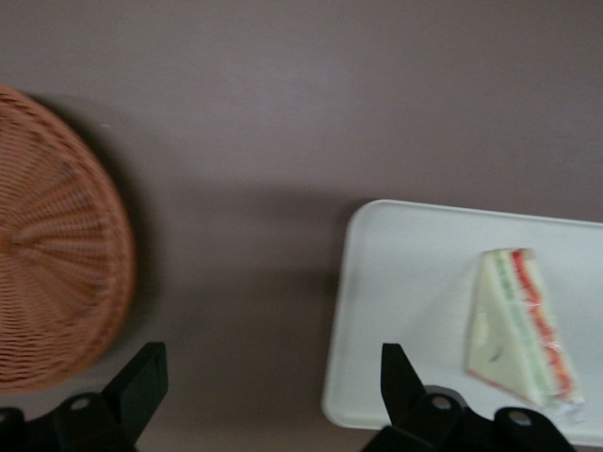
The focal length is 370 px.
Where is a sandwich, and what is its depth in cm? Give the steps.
Position in the image: (521, 323)
Opposite edges: (481, 258), (530, 402)
Size in pixels = √((530 − 481)² + (402 − 258)²) = 152 px
Real size ≈ 13.9 cm
Distance from the camera = focal length × real size ÷ size in pixels = 370 × 13.9 ÷ 152 = 33.8 cm
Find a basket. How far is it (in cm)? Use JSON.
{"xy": [57, 245], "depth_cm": 35.3}
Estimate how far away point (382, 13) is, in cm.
32.8
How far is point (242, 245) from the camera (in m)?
0.38
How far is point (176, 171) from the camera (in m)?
0.35
